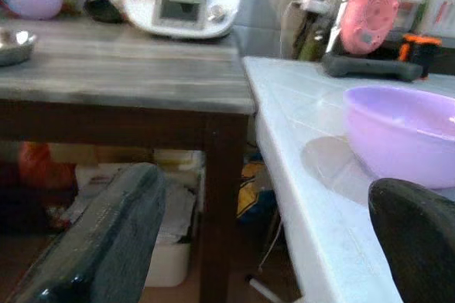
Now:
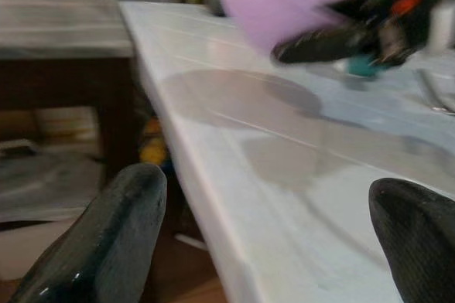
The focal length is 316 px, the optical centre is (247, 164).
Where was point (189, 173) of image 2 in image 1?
[305, 257]
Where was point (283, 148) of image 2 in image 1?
hidden
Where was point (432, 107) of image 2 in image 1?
out of view
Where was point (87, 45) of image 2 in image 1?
[214, 100]
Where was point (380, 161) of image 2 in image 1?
out of view
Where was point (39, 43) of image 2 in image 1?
[176, 96]
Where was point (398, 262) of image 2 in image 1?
on the gripper
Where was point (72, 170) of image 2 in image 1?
[170, 198]
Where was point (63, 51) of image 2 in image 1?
[194, 104]
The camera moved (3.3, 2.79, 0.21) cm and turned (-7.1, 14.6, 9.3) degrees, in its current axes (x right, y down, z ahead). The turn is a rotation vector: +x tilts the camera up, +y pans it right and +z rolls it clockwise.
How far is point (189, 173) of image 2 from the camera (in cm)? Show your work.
In image 1: (305, 257)
Lens distortion: small
Without the rotation = (305, 257) rotated by (7.1, -14.6, -9.3) degrees = (234, 211)
Parallax in x = 234 − 189 = 45 px
Pixels from centre = 234 − 247 = -13 px
Depth = (focal length × move right − pixels from centre × move ahead) ÷ parallax = (316 × 3.3 − (-13) × 0.21) ÷ 45 = (1042.8 − (-2.73)) ÷ 45 = 1045.53 ÷ 45 = 23.2 cm
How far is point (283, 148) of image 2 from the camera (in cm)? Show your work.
In image 1: hidden, so can't triangulate
Depth ≈ 24.0 cm
